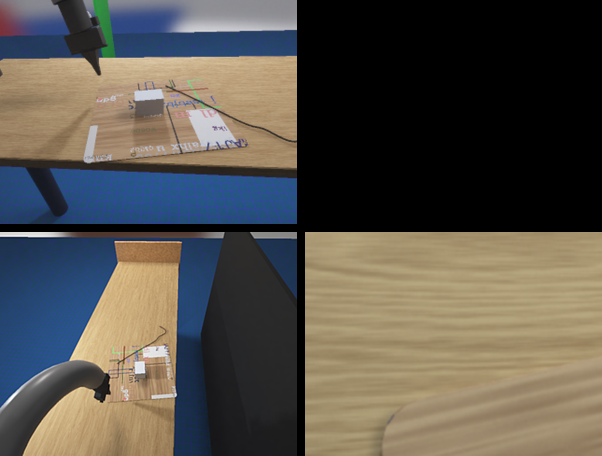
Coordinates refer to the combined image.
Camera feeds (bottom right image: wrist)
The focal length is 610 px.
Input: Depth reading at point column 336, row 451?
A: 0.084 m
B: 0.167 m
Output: B: 0.167 m
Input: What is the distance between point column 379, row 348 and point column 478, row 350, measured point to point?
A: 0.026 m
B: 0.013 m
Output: A: 0.026 m
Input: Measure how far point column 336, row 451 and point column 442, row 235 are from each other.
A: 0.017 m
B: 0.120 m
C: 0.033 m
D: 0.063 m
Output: D: 0.063 m
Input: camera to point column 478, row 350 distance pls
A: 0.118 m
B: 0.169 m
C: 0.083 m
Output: B: 0.169 m
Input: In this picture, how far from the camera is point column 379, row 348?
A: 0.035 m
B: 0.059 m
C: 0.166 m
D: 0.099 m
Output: C: 0.166 m
